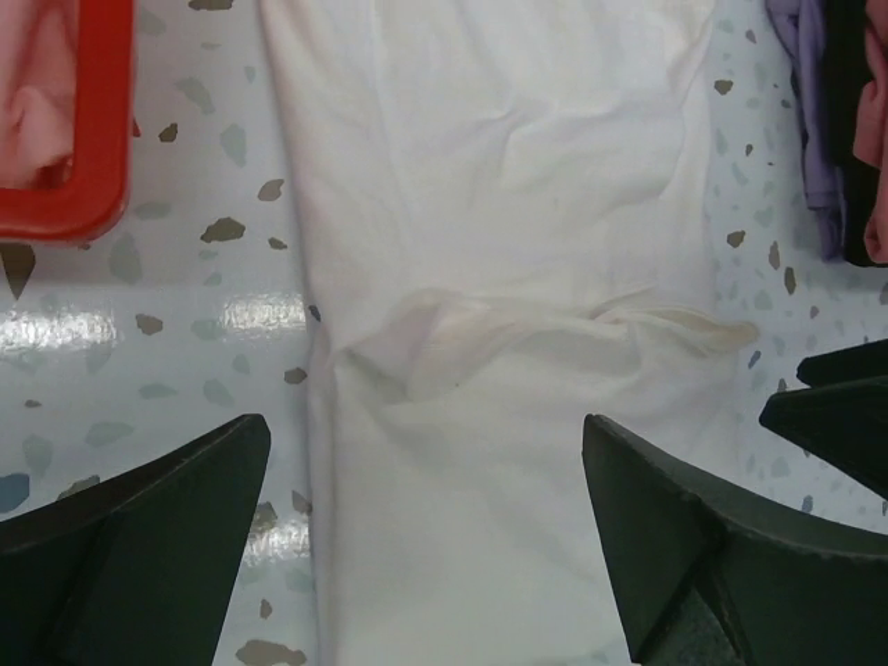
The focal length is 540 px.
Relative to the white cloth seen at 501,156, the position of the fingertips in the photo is lower.
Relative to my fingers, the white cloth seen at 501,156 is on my right.
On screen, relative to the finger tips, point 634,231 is higher.
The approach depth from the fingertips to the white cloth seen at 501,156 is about 19.6 cm.
